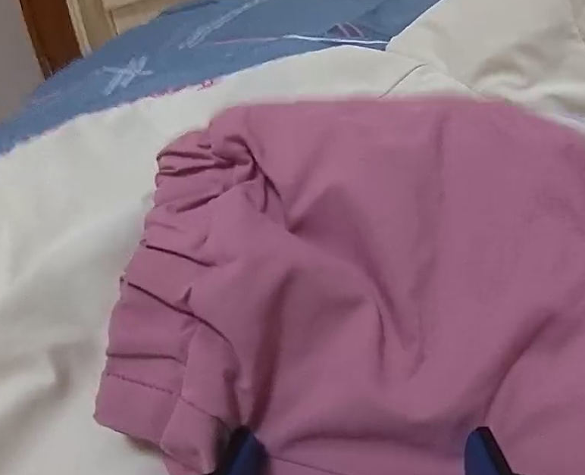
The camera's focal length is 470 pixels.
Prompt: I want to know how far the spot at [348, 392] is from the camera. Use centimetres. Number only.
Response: 10.3

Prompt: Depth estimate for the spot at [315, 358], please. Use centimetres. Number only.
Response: 11.0

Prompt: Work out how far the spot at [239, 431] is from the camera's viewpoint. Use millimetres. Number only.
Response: 102

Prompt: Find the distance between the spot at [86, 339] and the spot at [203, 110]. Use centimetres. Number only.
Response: 13.0

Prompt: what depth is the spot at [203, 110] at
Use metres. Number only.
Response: 0.228

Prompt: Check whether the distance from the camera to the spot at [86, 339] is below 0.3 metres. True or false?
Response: true

